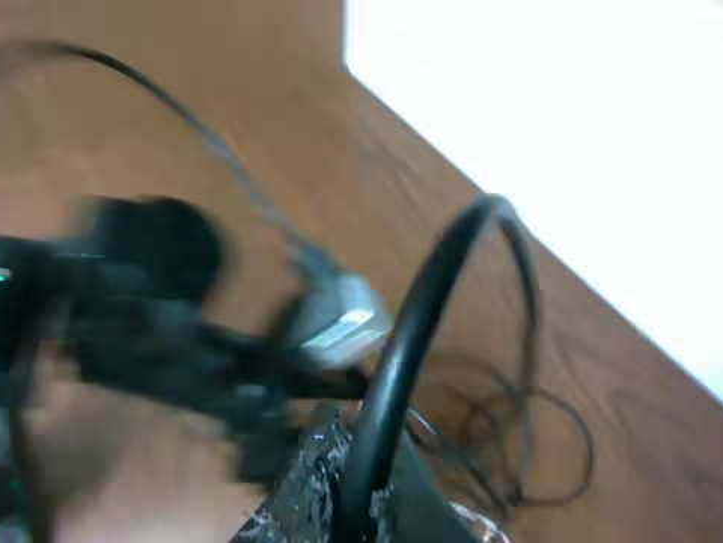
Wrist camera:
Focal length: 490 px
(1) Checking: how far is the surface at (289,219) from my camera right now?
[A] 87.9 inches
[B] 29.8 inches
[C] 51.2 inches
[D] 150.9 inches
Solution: B
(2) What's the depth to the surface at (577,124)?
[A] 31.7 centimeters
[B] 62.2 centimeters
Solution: B
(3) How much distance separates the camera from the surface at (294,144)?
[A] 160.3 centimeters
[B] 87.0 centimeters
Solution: B
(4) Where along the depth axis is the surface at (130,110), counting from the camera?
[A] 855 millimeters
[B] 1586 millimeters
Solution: A
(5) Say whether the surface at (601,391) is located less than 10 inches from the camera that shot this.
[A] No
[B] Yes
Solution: A
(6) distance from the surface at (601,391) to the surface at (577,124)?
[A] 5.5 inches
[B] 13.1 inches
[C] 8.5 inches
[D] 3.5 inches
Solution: B
